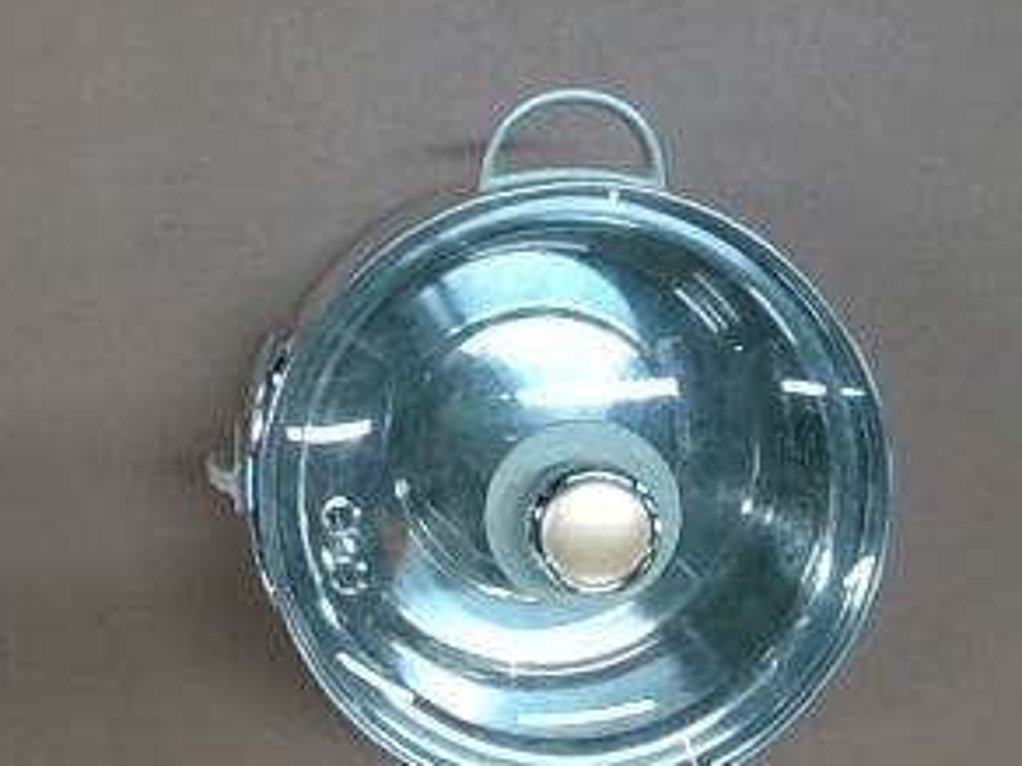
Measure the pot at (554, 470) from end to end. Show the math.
Physical size ≈ 25.0 cm
Opposite edges: (341, 264), (794, 716)
Size in pixels = √((794 - 341)² + (716 - 264)²) = 640 px
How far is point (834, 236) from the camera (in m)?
0.642
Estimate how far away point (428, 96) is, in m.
0.640
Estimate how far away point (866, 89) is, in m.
0.639
